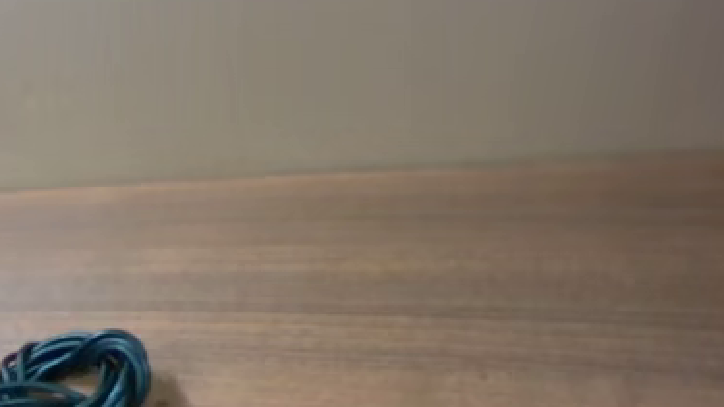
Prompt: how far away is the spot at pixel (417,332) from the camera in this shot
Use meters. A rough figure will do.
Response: 0.41 m.

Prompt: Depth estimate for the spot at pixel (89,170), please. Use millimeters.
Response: 671 mm.

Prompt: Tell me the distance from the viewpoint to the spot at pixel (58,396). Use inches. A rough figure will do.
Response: 14 in.

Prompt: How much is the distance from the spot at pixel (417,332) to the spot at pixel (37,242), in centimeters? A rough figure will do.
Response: 38 cm.

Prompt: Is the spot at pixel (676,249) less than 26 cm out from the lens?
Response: No.

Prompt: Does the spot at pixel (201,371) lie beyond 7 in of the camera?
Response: Yes.

